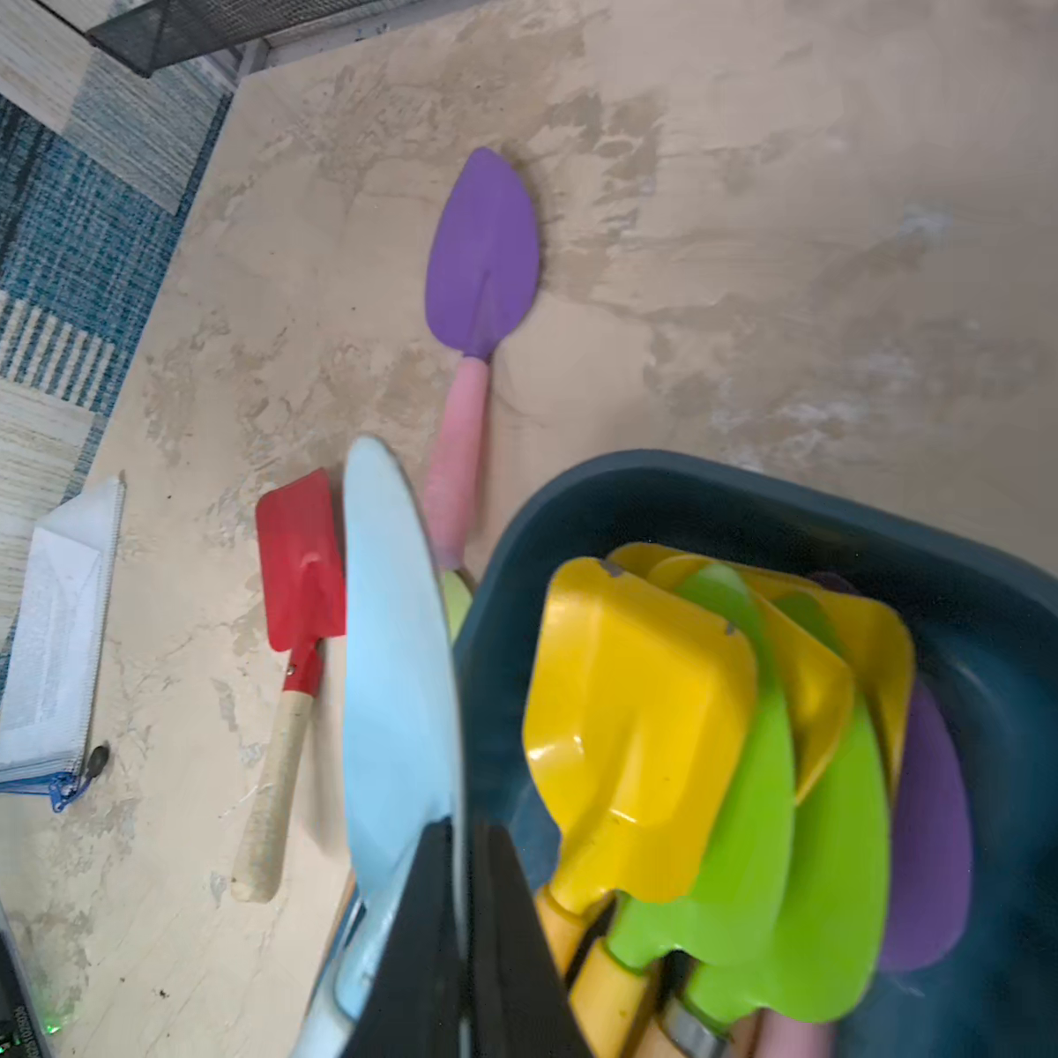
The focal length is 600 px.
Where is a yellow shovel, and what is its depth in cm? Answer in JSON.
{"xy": [641, 699], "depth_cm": 17.1}
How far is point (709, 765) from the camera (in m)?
0.157
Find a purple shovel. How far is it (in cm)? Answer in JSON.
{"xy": [482, 270], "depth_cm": 32.3}
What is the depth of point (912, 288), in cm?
20.9
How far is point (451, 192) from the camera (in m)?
0.364
